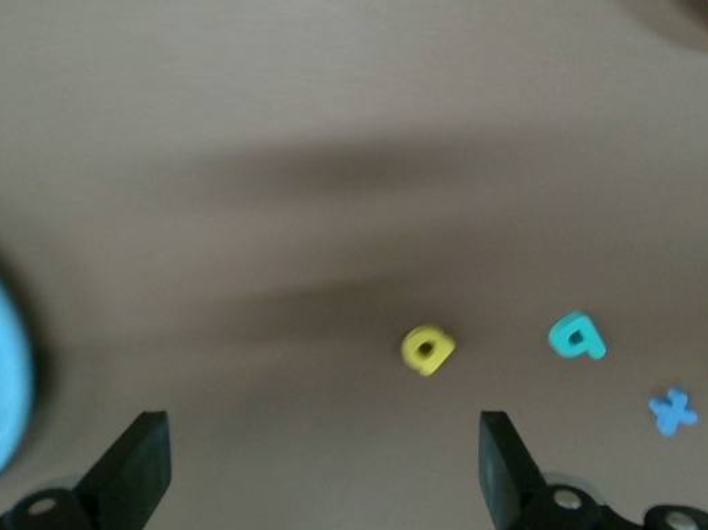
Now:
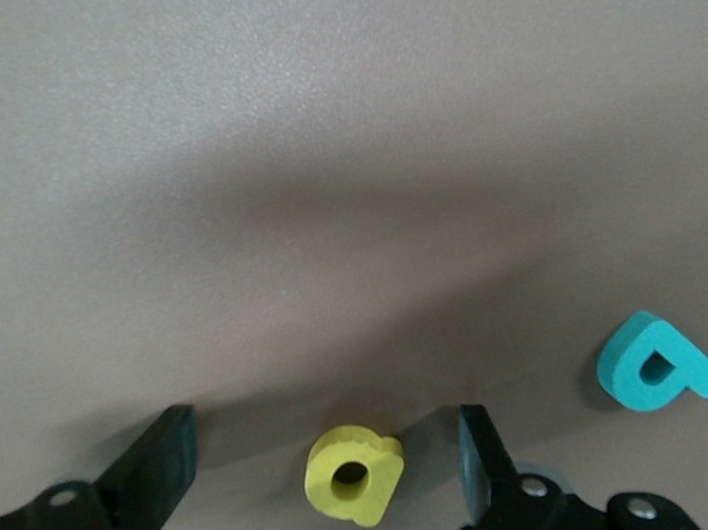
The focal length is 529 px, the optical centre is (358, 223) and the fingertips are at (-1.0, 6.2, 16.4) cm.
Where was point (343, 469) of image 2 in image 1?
[423, 345]
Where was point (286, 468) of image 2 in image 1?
[394, 338]
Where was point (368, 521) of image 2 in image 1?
[427, 372]
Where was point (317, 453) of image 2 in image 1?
[414, 334]
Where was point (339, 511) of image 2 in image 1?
[414, 364]
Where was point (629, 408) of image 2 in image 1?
[559, 354]
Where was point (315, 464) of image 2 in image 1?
[410, 341]
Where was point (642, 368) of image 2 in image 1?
[570, 337]
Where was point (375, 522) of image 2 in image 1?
[430, 373]
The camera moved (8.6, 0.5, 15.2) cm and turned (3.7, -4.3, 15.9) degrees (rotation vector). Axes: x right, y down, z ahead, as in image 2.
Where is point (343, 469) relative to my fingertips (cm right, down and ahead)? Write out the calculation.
Match in image 1: (423, 345)
Lens distortion: small
Corrected for the turn = (423, 345) rotated by (-3.7, 4.3, -15.9) degrees = (502, 354)
Disparity in x = 502 - 343 = 159 px
Pixels from centre = 502 - 358 = 144 px
Depth = (focal length * move right - pixels from centre * move ahead) / disparity = (529 * 8.6 - 144 * 15.2) / 159 = (4549.4 - 2188.8) / 159 = 2360.6 / 159 = 14.8 cm
Right of the camera = (x - centre x) * depth / focal length = (343 - 358) * 14.8 / 529 = -0.4 cm
Down from the camera = (y - centre y) * depth / focal length = (469 - 223) * 14.8 / 529 = 6.9 cm
From the fingertips = (right, down, depth) - fingertips = (-0.4, 6.9, 14.8) - (-1.0, 6.2, 16.4) = (0.6, 0.7, -1.6) cm
Between the fingers? yes
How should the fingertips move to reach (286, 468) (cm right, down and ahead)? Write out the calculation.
Match in image 1: (394, 338)
Lens distortion: small
Corrected for the turn = (394, 338) rotated by (-3.7, 4.3, -15.9) degrees = (470, 355)
Disparity in x = 470 - 286 = 184 px
Pixels from centre = 470 - 358 = 112 px
Depth = (focal length * move right - pixels from centre * move ahead) / disparity = (529 * 8.6 - 112 * 15.2) / 184 = (4549.4 - 1702.4) / 184 = 2847 / 184 = 15.5 cm
Right of the camera = (x - centre x) * depth / focal length = (286 - 358) * 15.5 / 529 = -2.1 cm
Down from the camera = (y - centre y) * depth / focal length = (468 - 223) * 15.5 / 529 = 7.2 cm
From the fingertips = (right, down, depth) - fingertips = (-2.1, 7.2, 15.5) - (-1.0, 6.2, 16.4) = (-1.1, 1.0, -0.9) cm
Between the fingers? yes
